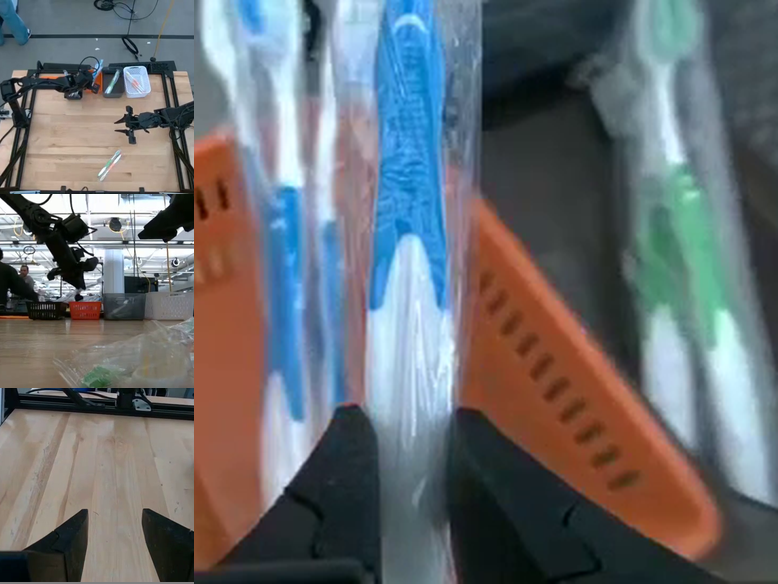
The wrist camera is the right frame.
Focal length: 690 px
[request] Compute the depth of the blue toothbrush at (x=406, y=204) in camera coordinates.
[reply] 10.2 centimetres
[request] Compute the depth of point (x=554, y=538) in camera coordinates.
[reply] 6.8 centimetres
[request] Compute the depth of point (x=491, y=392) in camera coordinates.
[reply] 21.6 centimetres
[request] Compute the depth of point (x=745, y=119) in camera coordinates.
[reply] 29.0 centimetres
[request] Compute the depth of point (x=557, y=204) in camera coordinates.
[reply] 27.1 centimetres
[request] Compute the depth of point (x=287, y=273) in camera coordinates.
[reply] 16.4 centimetres
